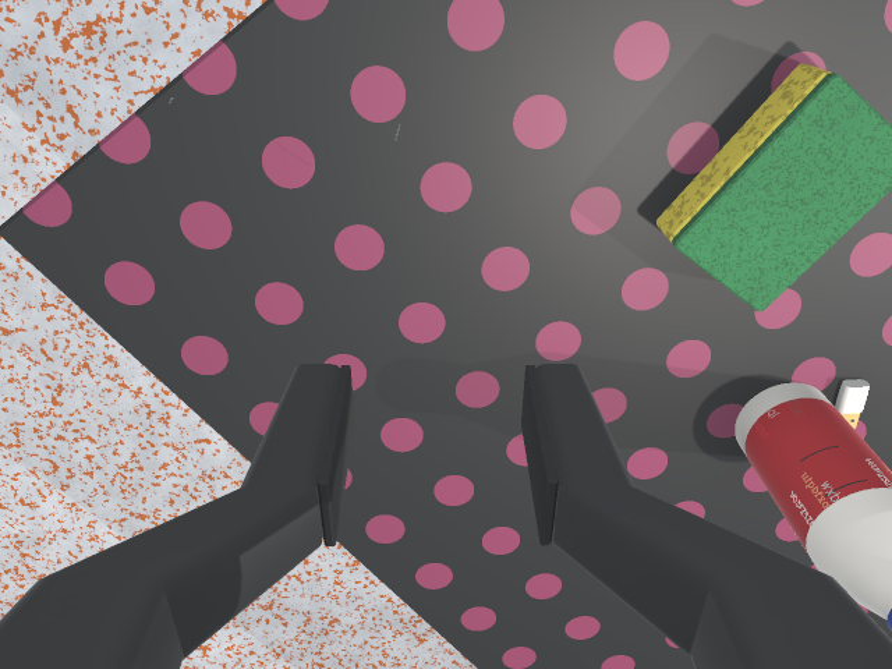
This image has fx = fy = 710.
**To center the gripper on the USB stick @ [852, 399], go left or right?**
right

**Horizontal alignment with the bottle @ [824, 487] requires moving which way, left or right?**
right

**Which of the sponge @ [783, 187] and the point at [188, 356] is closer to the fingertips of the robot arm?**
the sponge @ [783, 187]

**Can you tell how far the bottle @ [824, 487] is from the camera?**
roughly 13.2 inches

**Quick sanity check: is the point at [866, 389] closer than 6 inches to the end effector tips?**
no

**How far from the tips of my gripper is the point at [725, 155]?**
roughly 11.1 inches

